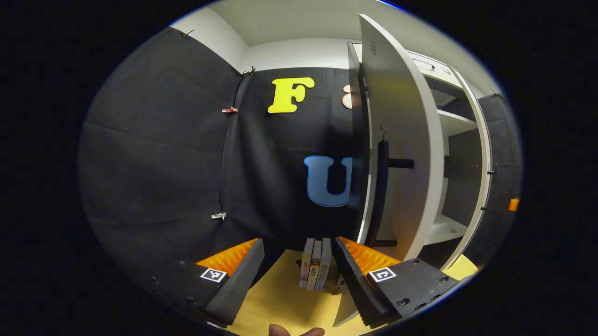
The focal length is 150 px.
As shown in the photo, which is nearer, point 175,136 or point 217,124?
point 175,136

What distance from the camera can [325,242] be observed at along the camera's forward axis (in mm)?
551

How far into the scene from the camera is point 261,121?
887 mm

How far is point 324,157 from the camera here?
85.9cm

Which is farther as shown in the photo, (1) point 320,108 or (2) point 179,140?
(1) point 320,108

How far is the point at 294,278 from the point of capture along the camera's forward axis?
1.733 feet

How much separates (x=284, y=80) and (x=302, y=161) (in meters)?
0.66

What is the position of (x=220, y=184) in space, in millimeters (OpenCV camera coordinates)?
(-480, 96, 827)

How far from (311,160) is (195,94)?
789mm

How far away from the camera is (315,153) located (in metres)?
0.86

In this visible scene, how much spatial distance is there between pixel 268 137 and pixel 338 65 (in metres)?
0.84

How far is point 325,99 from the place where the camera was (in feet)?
2.79

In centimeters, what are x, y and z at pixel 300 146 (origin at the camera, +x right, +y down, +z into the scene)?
(1.3, -16.5, 87.3)

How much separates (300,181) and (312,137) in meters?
0.31

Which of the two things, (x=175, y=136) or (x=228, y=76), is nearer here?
(x=175, y=136)

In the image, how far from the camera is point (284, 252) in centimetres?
81.9

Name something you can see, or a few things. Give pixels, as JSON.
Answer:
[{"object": "table", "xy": [280, 303]}]

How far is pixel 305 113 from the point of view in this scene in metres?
0.86
